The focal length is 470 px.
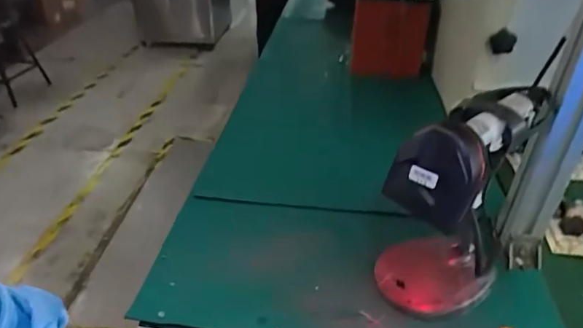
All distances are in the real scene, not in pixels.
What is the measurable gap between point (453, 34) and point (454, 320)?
76.8 cm

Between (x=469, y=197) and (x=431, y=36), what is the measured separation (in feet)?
2.576

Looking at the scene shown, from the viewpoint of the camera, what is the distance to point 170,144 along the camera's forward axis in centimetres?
229.1

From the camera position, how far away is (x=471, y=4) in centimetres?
101.3

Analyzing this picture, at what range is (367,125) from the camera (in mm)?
1026

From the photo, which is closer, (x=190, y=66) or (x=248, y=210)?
(x=248, y=210)

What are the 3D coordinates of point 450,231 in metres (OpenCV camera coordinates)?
(0.193, 0.083, 0.573)

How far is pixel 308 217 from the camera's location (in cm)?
63.1

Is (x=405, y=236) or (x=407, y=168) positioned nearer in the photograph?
(x=407, y=168)

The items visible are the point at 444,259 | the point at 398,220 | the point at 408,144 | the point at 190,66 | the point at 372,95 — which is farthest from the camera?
the point at 190,66

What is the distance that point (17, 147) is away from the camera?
7.406 feet

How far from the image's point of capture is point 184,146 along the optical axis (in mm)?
2373

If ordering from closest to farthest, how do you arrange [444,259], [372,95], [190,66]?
[444,259]
[372,95]
[190,66]

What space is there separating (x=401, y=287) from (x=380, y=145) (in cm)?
58.8

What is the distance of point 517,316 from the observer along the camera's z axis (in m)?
0.484

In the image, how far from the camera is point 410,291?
51.3cm

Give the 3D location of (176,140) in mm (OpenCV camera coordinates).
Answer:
(-582, -119, 2340)

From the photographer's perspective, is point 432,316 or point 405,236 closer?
point 432,316

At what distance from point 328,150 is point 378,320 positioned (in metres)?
0.588

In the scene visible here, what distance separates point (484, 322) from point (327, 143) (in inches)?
23.49

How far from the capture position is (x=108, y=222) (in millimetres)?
1793

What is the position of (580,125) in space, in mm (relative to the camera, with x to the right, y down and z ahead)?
(297, -39, 493)

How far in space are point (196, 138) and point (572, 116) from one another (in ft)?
6.559
